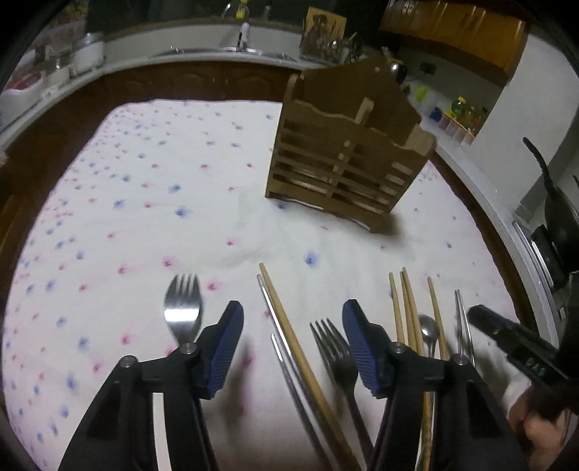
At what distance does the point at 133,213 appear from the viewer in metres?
0.191

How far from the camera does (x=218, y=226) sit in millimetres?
208

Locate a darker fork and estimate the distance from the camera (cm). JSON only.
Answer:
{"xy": [333, 348], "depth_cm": 16.4}

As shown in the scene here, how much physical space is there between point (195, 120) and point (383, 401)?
0.468 m

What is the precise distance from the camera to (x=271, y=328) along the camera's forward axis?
164 mm

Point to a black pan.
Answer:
(557, 217)

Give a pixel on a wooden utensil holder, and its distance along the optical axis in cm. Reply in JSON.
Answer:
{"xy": [347, 152], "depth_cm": 17.8}

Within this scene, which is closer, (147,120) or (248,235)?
(248,235)

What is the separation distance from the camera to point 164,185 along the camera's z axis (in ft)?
0.729

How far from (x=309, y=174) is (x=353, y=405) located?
0.206 m

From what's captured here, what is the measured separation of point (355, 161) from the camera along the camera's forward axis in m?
0.184

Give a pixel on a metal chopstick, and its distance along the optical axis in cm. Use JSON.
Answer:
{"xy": [280, 324], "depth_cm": 16.5}

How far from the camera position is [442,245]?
284mm

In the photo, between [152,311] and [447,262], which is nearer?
[152,311]

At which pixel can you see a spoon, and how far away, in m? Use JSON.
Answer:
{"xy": [429, 330], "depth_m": 0.191}

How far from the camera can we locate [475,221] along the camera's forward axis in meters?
0.430

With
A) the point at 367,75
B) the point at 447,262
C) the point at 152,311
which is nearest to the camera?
the point at 152,311

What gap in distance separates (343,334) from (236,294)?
95 millimetres

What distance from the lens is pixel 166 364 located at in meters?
0.066

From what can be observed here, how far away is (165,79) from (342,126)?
1.178m

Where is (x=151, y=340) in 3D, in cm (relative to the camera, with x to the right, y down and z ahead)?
(-10.6, 6.9, 13.2)

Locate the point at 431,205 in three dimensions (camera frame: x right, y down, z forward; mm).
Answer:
(253, -76, 345)
